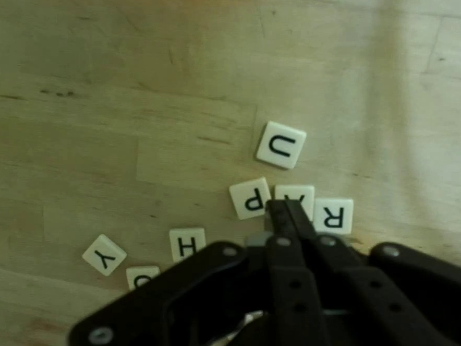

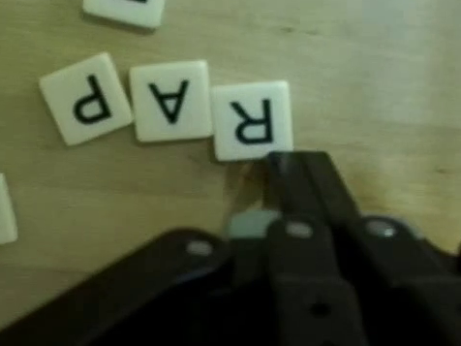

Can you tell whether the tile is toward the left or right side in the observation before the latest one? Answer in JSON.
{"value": "left"}
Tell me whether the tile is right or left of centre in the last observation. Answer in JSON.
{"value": "left"}
